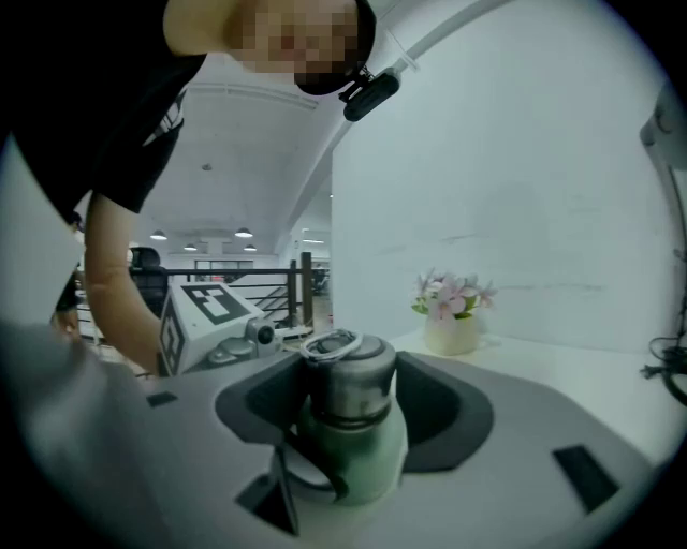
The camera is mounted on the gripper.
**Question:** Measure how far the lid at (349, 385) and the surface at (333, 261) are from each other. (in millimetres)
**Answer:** About 1262 mm, straight-line.

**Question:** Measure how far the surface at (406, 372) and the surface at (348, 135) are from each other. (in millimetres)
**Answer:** About 1572 mm, straight-line.

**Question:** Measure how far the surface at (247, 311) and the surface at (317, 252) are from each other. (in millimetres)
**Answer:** About 5304 mm, straight-line.

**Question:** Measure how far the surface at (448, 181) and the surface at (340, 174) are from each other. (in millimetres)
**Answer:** About 984 mm, straight-line.

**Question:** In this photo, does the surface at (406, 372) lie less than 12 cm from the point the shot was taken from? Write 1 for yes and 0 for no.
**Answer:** 1

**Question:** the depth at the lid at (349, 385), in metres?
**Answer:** It's 0.073 m away.

